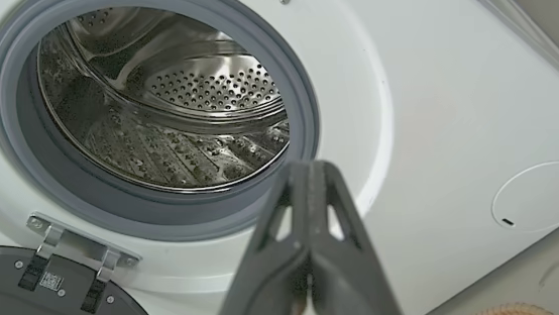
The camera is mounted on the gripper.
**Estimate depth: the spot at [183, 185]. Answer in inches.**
Roughly 27.2 in.

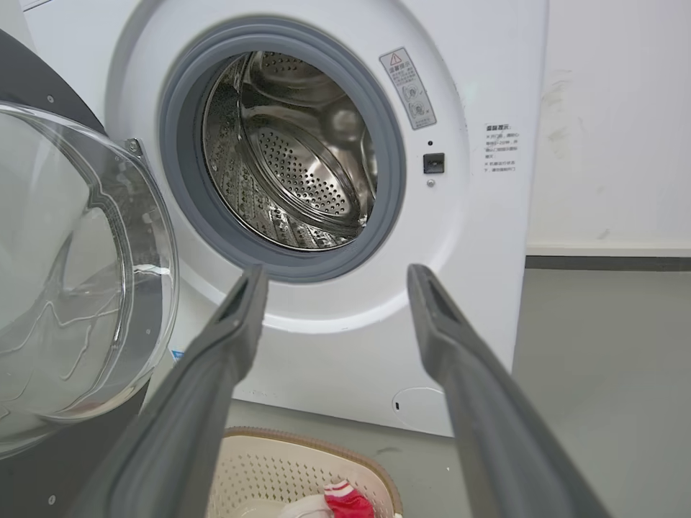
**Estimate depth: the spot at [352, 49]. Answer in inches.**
Roughly 14.3 in.

